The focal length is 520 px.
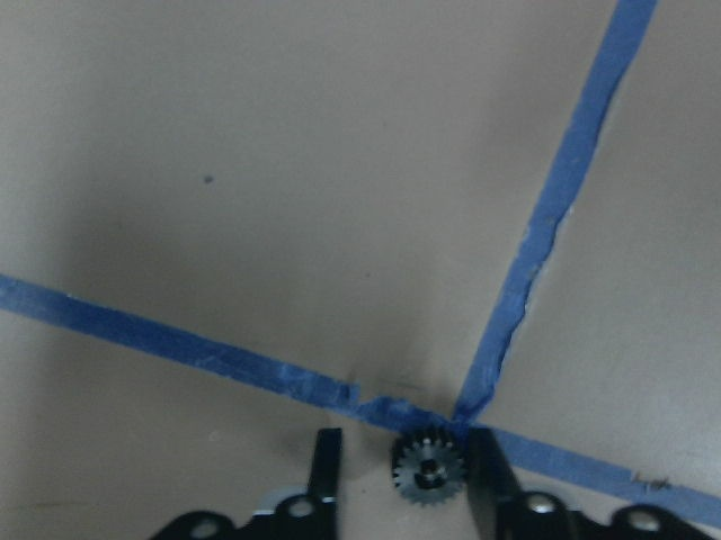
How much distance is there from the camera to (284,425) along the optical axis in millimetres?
157

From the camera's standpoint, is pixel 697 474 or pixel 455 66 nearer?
pixel 455 66

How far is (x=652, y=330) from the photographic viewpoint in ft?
0.498

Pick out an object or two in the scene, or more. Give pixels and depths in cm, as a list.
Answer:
- bearing gear (429, 469): 15.2 cm

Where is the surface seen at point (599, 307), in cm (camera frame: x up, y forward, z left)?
(-1.1, 15.0, -6.8)

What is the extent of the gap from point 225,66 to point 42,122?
0.171 feet

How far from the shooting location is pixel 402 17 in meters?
0.135

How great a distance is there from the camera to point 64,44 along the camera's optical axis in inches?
5.37

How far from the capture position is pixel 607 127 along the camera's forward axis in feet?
0.462

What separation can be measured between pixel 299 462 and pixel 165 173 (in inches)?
3.69

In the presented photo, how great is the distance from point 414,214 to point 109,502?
0.129 metres

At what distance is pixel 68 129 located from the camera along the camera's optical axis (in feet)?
0.461

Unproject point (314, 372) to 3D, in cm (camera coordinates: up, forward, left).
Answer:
(-3.1, 15.4, 1.5)

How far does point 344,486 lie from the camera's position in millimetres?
161

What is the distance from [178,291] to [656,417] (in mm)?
147

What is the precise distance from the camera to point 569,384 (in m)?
0.155
